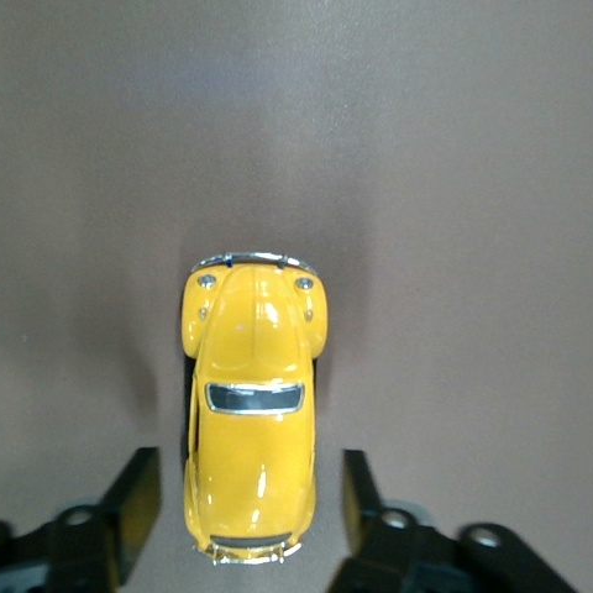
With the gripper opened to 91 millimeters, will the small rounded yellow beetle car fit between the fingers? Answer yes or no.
yes
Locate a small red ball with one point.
small red ball not found
